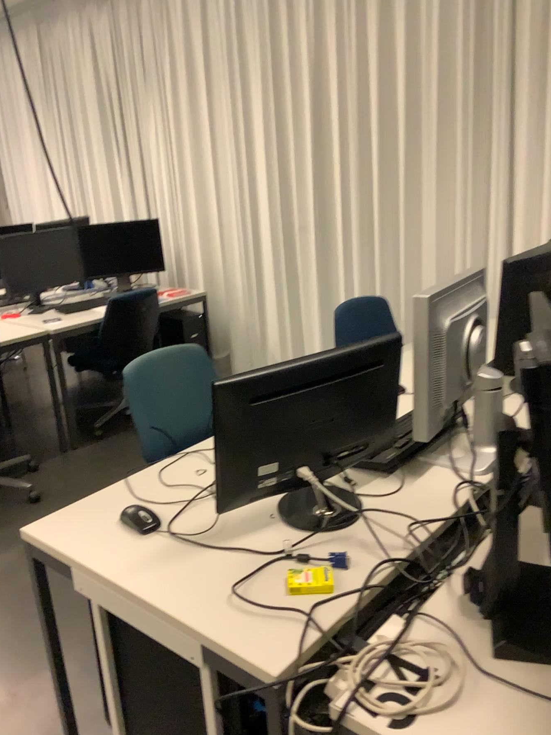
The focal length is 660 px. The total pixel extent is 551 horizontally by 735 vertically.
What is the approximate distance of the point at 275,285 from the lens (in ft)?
14.3

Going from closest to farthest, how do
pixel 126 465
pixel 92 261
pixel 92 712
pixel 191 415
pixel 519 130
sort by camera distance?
pixel 92 712
pixel 191 415
pixel 519 130
pixel 126 465
pixel 92 261

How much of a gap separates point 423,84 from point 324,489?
254cm

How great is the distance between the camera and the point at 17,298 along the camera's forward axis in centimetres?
418

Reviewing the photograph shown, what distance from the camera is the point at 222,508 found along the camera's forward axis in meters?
1.41

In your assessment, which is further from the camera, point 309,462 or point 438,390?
point 438,390

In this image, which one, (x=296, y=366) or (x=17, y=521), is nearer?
(x=296, y=366)

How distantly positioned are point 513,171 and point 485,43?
60 cm

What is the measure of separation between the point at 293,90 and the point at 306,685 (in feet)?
11.4

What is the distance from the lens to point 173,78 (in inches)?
177

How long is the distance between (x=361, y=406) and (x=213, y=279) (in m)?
3.34

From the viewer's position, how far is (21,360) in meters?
3.95

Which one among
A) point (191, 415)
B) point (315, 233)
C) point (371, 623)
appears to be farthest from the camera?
point (315, 233)

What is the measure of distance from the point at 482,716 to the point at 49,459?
10.6 ft

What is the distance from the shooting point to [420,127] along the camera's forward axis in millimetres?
3380

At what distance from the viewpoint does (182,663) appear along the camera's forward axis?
4.40ft

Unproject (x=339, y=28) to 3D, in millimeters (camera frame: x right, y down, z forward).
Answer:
(349, -1829, 3537)

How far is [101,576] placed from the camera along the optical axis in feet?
4.37

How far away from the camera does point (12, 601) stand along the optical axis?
2.49 meters

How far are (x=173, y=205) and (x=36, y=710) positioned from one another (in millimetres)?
3577

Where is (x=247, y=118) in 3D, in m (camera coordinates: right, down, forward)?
(-0.18, -1.57, 4.13)

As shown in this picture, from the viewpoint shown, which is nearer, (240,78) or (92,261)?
(240,78)

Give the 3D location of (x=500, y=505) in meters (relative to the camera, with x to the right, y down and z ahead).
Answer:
(0.39, 0.24, 1.14)
